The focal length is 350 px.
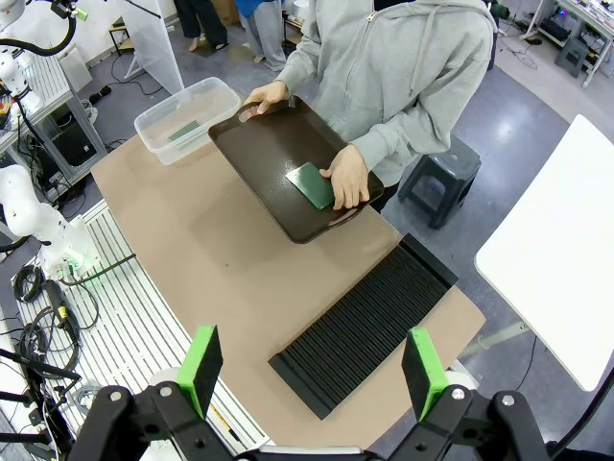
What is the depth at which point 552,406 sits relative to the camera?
1408 millimetres

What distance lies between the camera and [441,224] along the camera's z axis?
1.892 metres

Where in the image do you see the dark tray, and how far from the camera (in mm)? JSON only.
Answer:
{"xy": [260, 153], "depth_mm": 822}

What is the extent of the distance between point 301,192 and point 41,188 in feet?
6.762

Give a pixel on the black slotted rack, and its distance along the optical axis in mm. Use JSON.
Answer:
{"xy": [364, 331], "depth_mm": 780}

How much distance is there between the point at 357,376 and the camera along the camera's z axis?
28.90 inches

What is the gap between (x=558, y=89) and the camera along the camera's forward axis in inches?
105.51

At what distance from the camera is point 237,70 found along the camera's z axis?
8.283ft

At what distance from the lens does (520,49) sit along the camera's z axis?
116.13 inches

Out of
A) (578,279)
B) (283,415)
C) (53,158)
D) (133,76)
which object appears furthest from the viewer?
(133,76)

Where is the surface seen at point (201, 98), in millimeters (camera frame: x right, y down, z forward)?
(-366, -488, 1100)

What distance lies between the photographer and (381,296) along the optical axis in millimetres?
818

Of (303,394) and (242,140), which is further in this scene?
(242,140)

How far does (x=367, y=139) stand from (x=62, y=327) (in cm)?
105.5

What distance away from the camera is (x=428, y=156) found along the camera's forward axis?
167.1cm

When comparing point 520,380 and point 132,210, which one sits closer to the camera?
point 132,210

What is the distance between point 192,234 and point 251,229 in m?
0.168

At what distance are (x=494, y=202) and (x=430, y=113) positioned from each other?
5.277 ft

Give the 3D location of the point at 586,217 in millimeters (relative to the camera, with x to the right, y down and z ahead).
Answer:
(1003, -74, 940)
